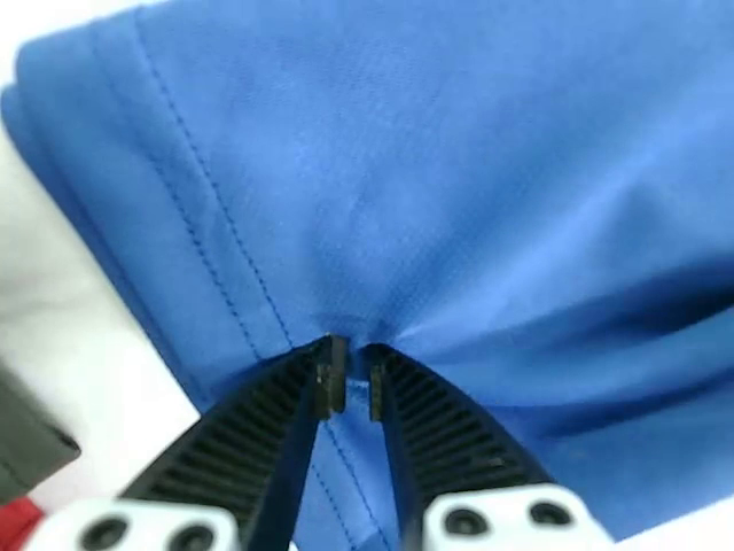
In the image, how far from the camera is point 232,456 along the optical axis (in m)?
0.08

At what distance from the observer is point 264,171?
0.10m

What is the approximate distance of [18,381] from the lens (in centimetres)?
11.3

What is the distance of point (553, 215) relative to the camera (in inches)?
4.60

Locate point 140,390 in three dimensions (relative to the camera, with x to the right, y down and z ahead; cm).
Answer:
(-5.2, 2.7, 12.0)

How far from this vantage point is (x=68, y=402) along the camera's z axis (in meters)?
0.12

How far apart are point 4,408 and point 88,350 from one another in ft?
0.07

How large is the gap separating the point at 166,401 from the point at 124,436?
0.01 metres

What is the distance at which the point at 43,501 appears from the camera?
0.13 m

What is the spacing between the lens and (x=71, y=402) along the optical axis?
0.12 meters

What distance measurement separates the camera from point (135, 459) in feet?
0.43

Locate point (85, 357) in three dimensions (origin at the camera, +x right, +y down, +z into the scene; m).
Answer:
(-0.062, 0.018, 0.116)

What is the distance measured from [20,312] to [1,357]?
0.01m

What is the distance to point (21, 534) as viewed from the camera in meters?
0.14

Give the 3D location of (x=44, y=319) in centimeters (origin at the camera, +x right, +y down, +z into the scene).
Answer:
(-6.7, 0.9, 10.9)
